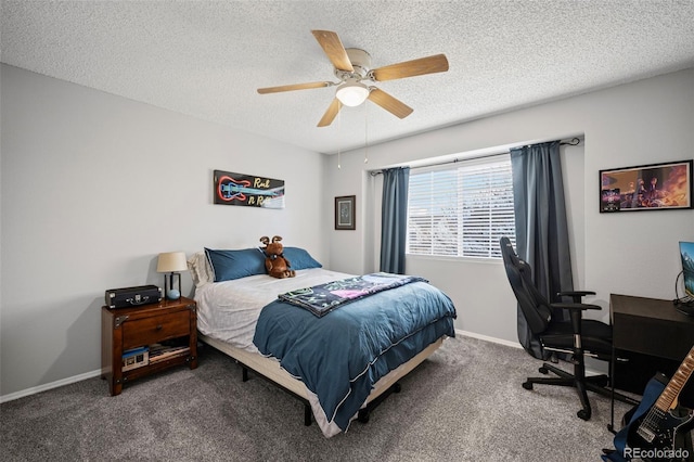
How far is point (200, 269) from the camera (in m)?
3.06
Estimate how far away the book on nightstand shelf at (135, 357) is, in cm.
237.1
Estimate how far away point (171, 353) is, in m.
2.57
